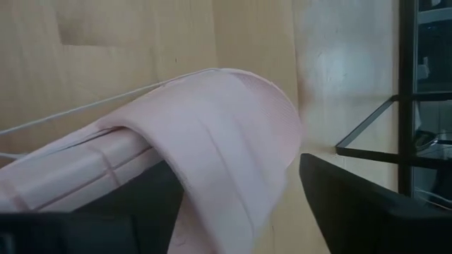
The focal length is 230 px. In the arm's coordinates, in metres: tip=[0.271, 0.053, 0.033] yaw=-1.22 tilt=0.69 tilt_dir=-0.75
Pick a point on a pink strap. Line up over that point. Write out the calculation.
Pink strap: pixel (233, 134)
Going straight down, the gripper lands at: (243, 165)
Error right in the picture ≈ -0.003 m
Error up in the picture ≈ 0.014 m
Picture right, in the arm's axes = (cos(yaw), sin(yaw)) = (cos(-1.22), sin(-1.22)) = (0.344, -0.939)
Picture up, in the arm's axes = (-sin(yaw), cos(yaw)) = (0.939, 0.344)
Move = error right * picture right + error up * picture up = -0.003 * (0.344, -0.939) + 0.014 * (0.939, 0.344) = (0.012, 0.008) m
Goal = tip + move = (0.271, 0.053) + (0.012, 0.008) = (0.283, 0.061) m
Distance to move = sqrt(0.012^2 + 0.008^2) = 0.014 m
Lined up to begin with (within 0.02 m)? 0.014 < 0.02, so yes
